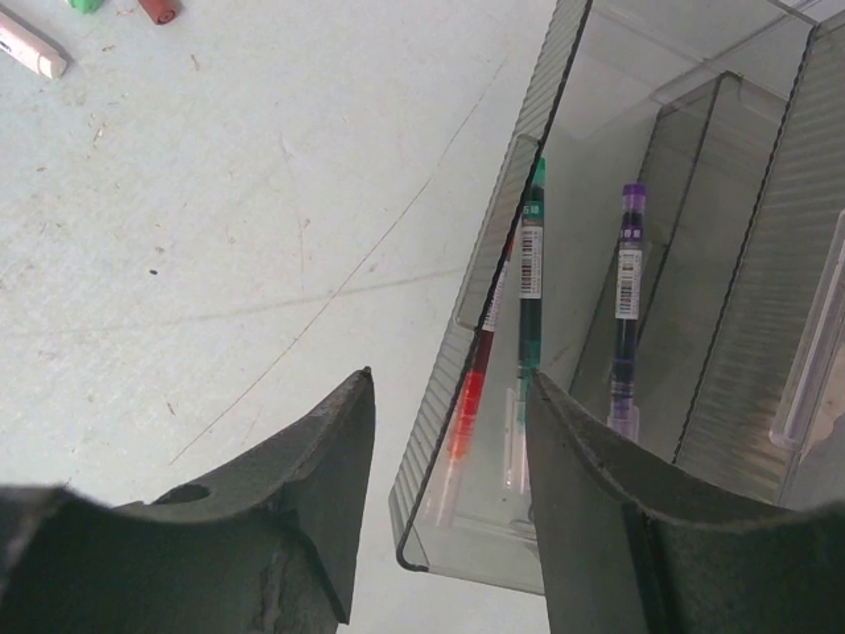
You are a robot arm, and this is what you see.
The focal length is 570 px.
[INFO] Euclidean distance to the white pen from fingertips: 24 cm
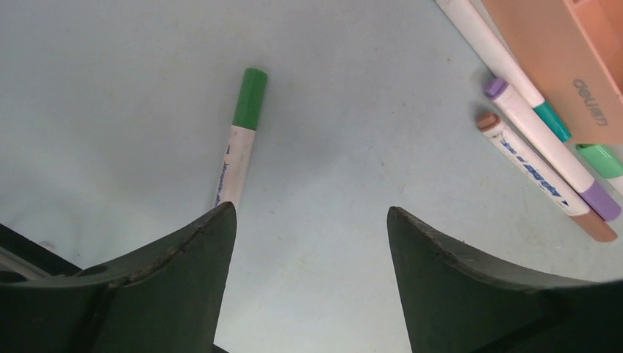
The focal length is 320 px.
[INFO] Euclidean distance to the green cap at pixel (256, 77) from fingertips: 8 cm
